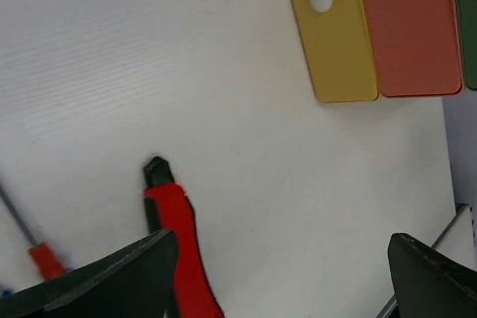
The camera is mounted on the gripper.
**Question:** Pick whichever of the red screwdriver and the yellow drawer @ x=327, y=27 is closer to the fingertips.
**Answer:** Of the red screwdriver and the yellow drawer, the manipulator's fingertips sit nearer to the red screwdriver.

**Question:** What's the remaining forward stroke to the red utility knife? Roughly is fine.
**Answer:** For the fingertips to be even with the red utility knife, the arm must advance 0.05 m.

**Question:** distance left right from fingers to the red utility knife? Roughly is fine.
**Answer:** Measured sideways from the fingers, the position of the red utility knife is 0.07 m left.

